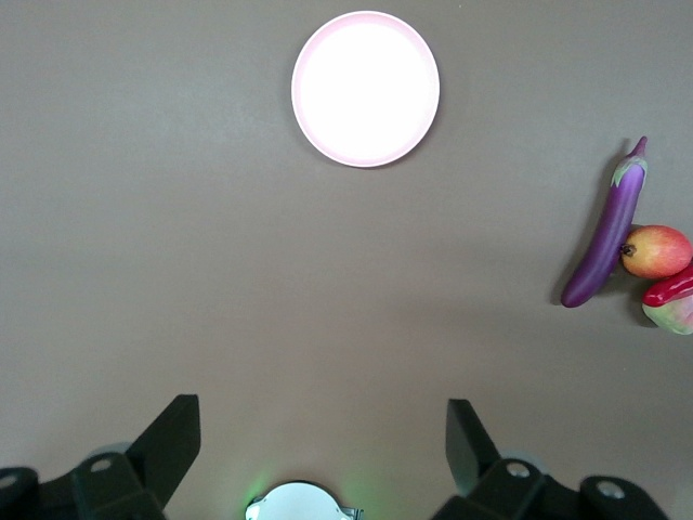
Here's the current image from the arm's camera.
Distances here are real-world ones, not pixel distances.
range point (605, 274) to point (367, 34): 46.7 cm.
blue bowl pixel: No blue bowl in this image.
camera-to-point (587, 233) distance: 61.3 cm.
